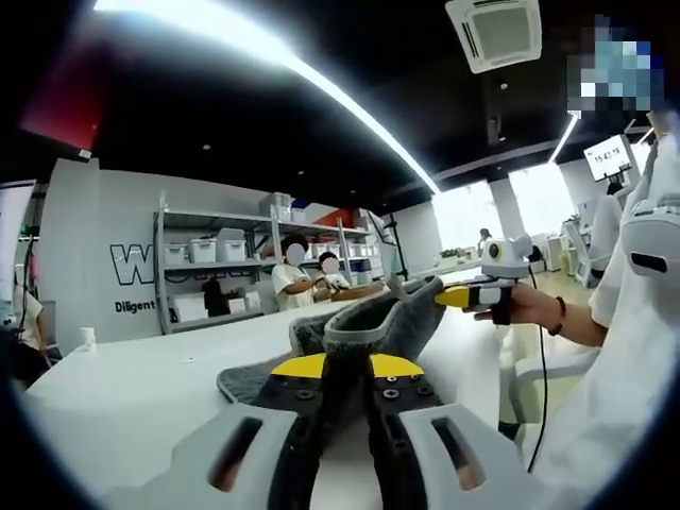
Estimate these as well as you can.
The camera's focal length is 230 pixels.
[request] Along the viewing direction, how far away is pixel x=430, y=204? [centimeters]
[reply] Estimated at 547.2 centimeters.
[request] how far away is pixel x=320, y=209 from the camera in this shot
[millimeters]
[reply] 4747 millimeters from the camera.
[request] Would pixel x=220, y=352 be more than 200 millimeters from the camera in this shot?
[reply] Yes.
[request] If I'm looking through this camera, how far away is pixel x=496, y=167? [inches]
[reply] 164.2 inches or so.
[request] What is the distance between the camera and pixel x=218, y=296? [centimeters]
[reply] Close to 226.3 centimeters.
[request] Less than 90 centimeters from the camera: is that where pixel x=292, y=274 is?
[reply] No.
